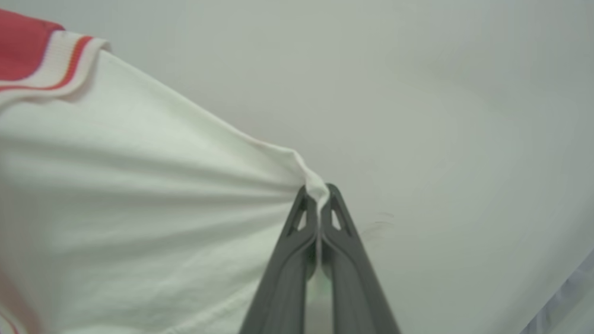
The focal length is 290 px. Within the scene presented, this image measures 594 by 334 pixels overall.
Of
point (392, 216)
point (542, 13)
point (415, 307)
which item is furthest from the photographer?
point (415, 307)

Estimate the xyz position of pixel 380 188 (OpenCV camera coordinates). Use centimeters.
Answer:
(17.0, 4.5, 58.5)

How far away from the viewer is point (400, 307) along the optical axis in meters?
0.725

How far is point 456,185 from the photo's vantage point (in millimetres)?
579

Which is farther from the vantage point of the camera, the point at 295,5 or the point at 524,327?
the point at 524,327

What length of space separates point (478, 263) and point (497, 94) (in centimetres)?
41.3

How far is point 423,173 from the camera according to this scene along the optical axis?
56.8cm

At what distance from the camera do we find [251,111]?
0.524m

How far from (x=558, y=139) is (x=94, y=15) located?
855mm

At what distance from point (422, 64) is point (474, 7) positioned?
0.371ft

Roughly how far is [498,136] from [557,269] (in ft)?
1.495

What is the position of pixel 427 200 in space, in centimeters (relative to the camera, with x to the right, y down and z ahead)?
(27.6, 7.0, 59.4)

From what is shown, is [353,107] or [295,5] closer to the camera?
[295,5]

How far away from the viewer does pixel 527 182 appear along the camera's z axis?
1.882 feet

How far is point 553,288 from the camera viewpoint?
704 millimetres

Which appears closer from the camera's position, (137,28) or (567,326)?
(137,28)

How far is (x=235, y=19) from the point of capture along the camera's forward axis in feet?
1.529

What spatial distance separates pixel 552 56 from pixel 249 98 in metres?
0.533

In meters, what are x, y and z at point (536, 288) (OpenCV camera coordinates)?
(0.640, 0.325, 0.708)

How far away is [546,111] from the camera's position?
51.0 centimetres

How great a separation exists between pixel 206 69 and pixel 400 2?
32.8 centimetres

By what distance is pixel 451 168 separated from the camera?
56.3 cm

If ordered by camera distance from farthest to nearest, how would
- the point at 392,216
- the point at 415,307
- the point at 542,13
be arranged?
the point at 415,307, the point at 392,216, the point at 542,13
